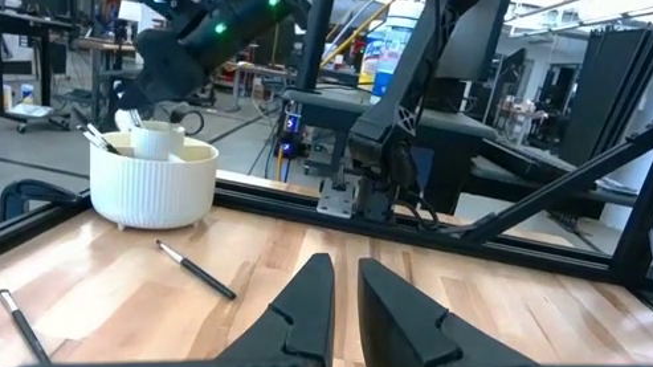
Need the closer of pixel (209, 235) and pixel (511, 248) to the camera. Pixel (209, 235)
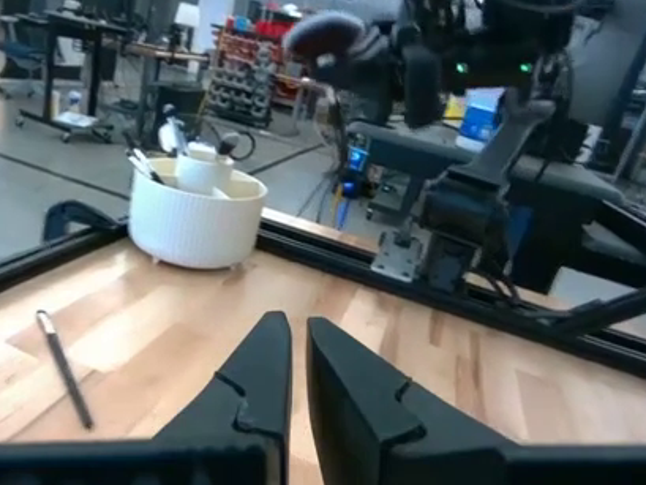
Need the closer of pixel (215, 0) and pixel (547, 372) to the camera. Pixel (547, 372)
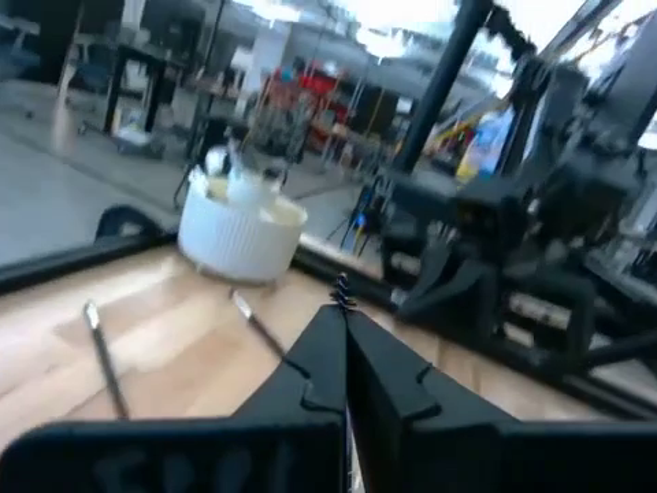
Need the closer of pixel (67, 347) and pixel (429, 47) to the camera. Pixel (67, 347)
